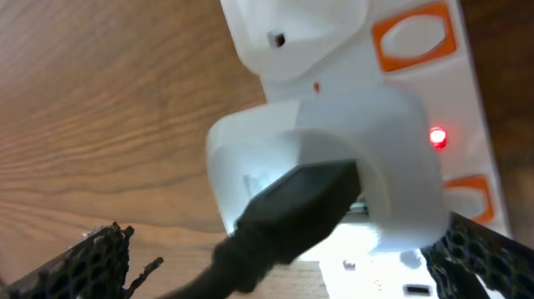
Required end-effector translation to the white plug at x=296, y=11?

I can touch the white plug at x=296, y=11 with my fingertips by moving 1.0 centimetres right, 6.7 centimetres up and 3.1 centimetres forward.

